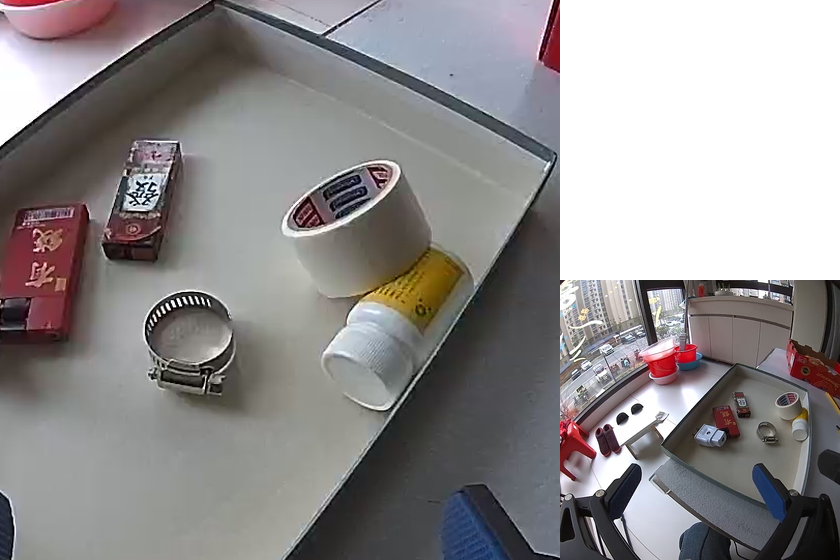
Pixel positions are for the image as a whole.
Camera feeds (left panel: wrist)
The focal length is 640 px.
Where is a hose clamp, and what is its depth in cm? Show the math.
Pixel: (189, 343)
Endpoints: (145, 343), (235, 343)
Size in the image = 235 - 145 = 90 px
Actual size ~ 3.6 cm
Depth = focal length * actual size / size in the image = 640 * 3.6 / 90 = 25.6 cm
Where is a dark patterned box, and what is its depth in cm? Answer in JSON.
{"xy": [145, 200], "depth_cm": 28.0}
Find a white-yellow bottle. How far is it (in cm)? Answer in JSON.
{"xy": [394, 327], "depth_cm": 21.8}
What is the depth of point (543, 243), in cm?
28.0
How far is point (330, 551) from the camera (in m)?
0.215
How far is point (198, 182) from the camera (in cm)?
29.9
